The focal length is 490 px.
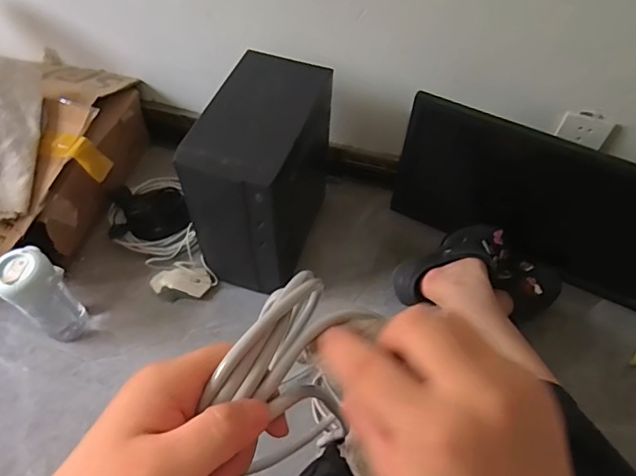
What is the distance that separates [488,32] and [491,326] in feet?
1.89

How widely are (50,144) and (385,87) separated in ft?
2.20

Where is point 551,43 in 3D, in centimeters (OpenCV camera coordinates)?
(41.4, -34.6, 86.8)

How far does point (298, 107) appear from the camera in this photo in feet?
2.57

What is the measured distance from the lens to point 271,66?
84.3 cm

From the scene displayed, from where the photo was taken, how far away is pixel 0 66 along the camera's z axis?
86.0cm

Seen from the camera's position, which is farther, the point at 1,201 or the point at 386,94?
the point at 386,94

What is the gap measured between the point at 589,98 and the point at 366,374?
85.0cm

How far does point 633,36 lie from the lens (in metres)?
0.77

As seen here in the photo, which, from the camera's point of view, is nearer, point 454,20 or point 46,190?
point 46,190

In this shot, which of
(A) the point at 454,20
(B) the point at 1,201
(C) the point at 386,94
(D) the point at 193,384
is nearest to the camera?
(D) the point at 193,384

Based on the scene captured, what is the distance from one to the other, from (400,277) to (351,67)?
1.614 feet

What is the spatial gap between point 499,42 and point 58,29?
924 mm

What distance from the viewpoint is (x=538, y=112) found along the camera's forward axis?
91.9cm

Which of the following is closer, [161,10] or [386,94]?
[161,10]

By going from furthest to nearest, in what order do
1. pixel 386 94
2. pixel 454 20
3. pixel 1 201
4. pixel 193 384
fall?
pixel 386 94
pixel 454 20
pixel 1 201
pixel 193 384

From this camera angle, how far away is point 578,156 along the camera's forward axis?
2.758 feet

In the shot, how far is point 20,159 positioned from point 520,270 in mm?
920

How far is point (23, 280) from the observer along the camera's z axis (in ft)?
2.46

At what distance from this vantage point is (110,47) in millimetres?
1061

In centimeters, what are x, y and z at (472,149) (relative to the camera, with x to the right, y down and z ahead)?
(30.7, -17.6, 96.7)

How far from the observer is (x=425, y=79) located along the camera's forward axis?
3.372 ft

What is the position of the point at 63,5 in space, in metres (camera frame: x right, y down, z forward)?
(-0.537, -0.492, 1.032)
